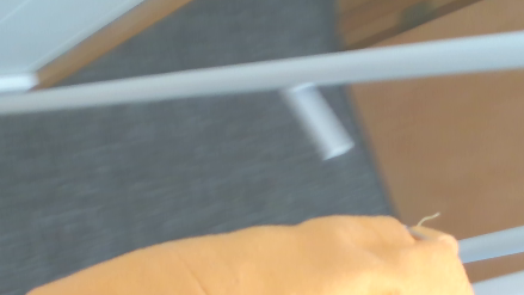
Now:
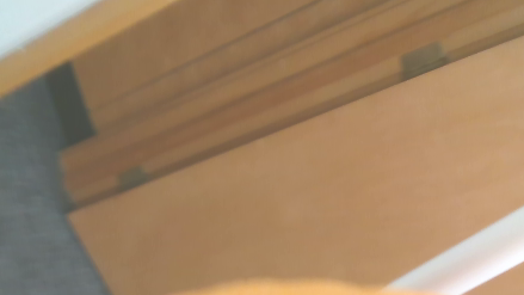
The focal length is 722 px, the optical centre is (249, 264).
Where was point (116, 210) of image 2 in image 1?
hidden
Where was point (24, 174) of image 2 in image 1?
[303, 14]
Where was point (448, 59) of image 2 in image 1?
out of view
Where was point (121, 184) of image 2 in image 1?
[402, 23]
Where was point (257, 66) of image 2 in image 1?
out of view
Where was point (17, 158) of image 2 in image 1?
out of view
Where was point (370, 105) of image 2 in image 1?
out of view
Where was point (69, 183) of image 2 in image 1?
[344, 25]
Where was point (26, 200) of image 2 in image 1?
[305, 41]
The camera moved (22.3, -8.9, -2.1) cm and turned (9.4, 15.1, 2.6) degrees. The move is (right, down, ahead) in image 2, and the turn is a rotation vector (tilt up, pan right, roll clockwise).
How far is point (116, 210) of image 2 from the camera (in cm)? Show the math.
Match in image 1: hidden, so can't triangulate
Depth by eye: about 210.4 cm
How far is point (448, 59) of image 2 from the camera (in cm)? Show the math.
Match in image 1: out of view, so can't triangulate
Depth by eye: about 161.4 cm
